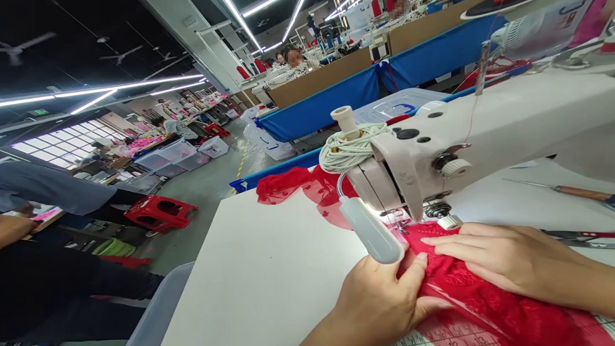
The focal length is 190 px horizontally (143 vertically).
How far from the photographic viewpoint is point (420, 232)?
0.26 metres

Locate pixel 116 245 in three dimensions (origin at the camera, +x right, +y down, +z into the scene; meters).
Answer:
(-2.184, 1.122, 2.268)

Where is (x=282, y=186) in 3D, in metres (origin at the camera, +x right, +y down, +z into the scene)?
(-0.070, 0.052, 0.532)

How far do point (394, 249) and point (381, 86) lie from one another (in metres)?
1.84

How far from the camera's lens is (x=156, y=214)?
205.4 centimetres

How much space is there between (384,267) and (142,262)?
2816 millimetres

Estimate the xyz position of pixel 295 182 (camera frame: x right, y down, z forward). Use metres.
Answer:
(-0.032, 0.037, 0.516)

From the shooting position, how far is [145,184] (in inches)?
168.29

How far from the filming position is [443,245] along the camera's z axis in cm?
20.4

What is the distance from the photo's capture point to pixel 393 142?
13.7 centimetres

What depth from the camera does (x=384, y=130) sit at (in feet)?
0.46

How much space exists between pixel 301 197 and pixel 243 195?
230mm

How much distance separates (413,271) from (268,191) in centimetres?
42.6

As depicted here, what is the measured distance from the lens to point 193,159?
3820 millimetres

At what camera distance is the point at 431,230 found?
9.84 inches

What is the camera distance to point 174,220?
211.2cm

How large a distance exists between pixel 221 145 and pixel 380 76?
10.933 ft

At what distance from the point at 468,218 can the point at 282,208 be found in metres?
0.37
